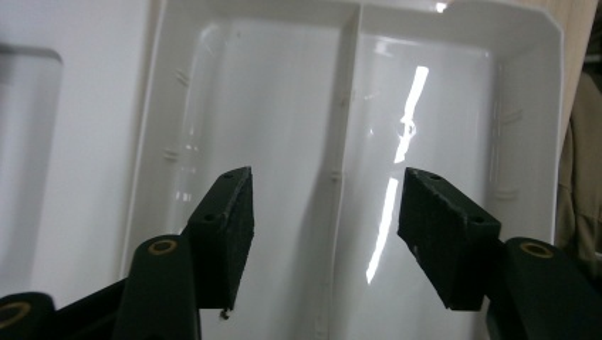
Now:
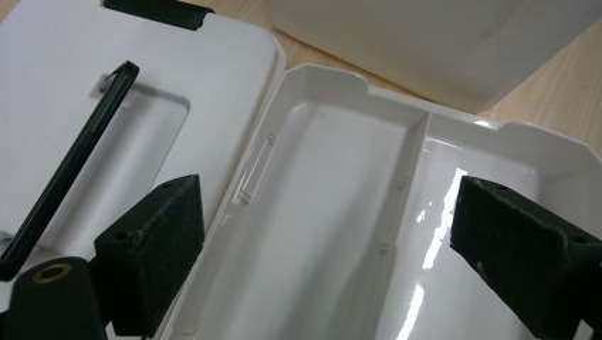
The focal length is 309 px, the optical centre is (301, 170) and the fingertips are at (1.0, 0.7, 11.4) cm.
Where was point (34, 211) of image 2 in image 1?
out of view
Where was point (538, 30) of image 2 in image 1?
out of view
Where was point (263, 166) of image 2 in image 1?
[181, 114]
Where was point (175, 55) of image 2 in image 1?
out of view
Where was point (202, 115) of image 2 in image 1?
[80, 68]
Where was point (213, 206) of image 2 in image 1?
[127, 176]
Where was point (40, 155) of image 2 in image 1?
out of view
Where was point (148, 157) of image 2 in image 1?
[34, 135]
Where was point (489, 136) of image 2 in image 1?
[434, 21]
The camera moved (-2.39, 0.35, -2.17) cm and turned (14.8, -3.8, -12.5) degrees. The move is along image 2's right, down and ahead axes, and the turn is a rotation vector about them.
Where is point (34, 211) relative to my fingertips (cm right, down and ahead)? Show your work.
In image 1: out of view, so can't triangulate
Depth by eye ≈ 13.2 cm
Right of the camera = (x − centre x) × depth ÷ focal length = (34 − 301) × 13.2 ÷ 309 = -11.4 cm
Down from the camera = (y − centre y) × depth ÷ focal length = (211 − 170) × 13.2 ÷ 309 = 1.8 cm
Offset = (right, down, depth) − fingertips = (-11.4, 1.8, 13.2) − (1.0, 0.7, 11.4) = (-12.4, 1.1, 1.8) cm
Between the fingers? no
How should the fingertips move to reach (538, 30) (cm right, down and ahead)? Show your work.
In image 1: out of view, so can't triangulate
Depth by eye ≈ 12.4 cm
Right of the camera = (x − centre x) × depth ÷ focal length = (538 − 301) × 12.4 ÷ 309 = 9.5 cm
Down from the camera = (y − centre y) × depth ÷ focal length = (30 − 170) × 12.4 ÷ 309 = -5.6 cm
Offset = (right, down, depth) − fingertips = (9.5, -5.6, 12.4) − (1.0, 0.7, 11.4) = (8.5, -6.3, 1.0) cm
Between the fingers? no
